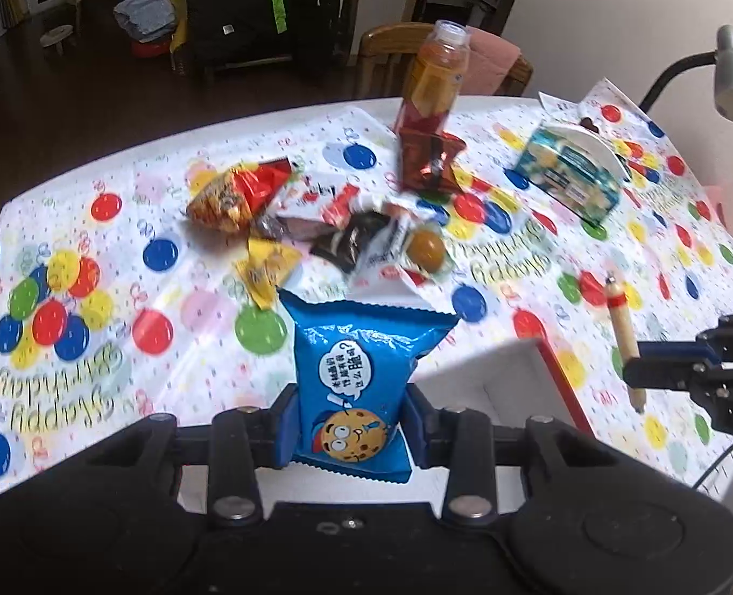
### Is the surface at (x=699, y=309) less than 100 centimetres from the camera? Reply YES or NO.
YES

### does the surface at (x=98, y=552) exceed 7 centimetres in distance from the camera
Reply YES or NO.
NO

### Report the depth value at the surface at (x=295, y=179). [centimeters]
44.9 centimetres

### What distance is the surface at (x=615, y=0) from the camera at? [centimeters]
68.0 centimetres

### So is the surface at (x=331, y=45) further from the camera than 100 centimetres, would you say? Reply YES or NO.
YES

